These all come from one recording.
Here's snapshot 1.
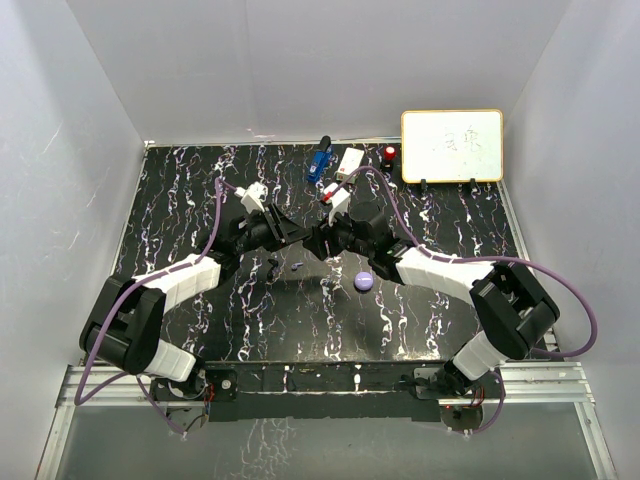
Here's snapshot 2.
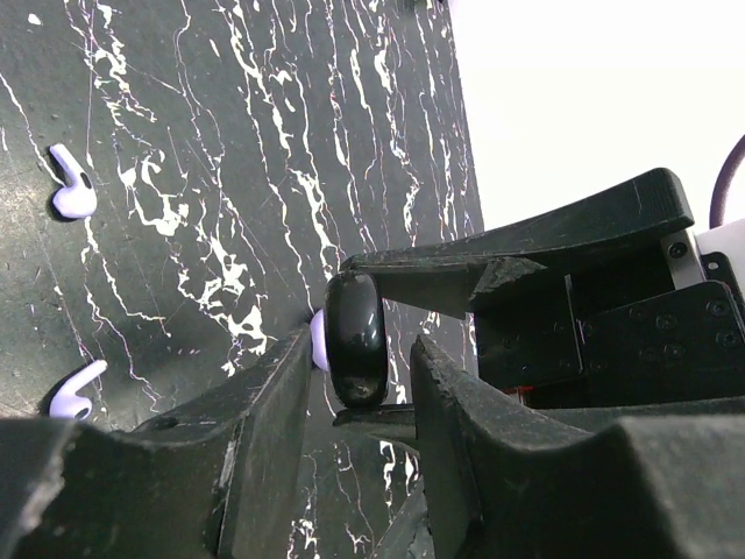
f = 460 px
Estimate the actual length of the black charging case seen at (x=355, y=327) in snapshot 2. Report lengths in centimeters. About 4.3cm
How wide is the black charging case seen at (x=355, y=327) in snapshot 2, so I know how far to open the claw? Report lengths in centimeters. About 1.9cm
